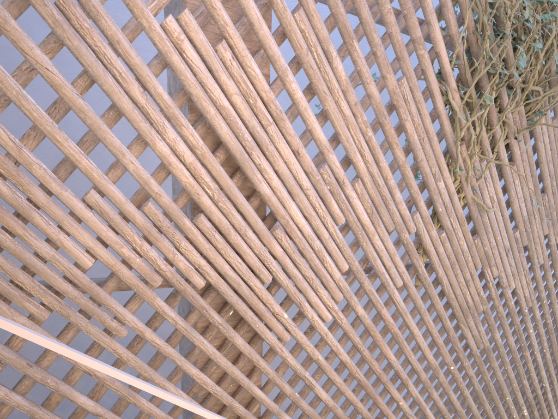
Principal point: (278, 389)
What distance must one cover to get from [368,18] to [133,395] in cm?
123

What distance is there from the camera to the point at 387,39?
137 cm

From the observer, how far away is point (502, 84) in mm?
1652

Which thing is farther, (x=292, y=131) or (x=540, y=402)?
(x=540, y=402)

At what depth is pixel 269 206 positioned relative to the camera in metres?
1.28

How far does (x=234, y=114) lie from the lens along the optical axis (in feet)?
3.67

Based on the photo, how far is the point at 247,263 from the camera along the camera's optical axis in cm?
130

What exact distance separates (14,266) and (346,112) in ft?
3.27

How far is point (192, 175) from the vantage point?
1127mm

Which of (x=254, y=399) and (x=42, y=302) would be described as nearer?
(x=42, y=302)

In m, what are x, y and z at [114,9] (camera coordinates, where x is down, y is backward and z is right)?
(-1.81, -2.13, -0.78)

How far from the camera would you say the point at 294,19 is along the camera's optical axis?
3.74 feet

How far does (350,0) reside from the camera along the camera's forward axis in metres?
1.26

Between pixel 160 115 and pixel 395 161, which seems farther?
pixel 395 161

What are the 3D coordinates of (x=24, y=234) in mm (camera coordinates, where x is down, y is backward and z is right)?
(-327, -946, -536)

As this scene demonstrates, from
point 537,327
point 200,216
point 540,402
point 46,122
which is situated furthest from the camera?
point 540,402

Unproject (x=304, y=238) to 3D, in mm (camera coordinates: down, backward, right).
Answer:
(-470, -1390, 79)

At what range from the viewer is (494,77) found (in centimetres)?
150

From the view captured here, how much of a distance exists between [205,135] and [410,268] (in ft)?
3.22

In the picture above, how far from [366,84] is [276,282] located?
63 cm

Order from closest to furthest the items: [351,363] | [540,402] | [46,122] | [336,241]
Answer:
[46,122], [336,241], [351,363], [540,402]

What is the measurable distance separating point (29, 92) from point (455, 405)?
8.26 feet

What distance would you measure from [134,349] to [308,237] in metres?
0.62
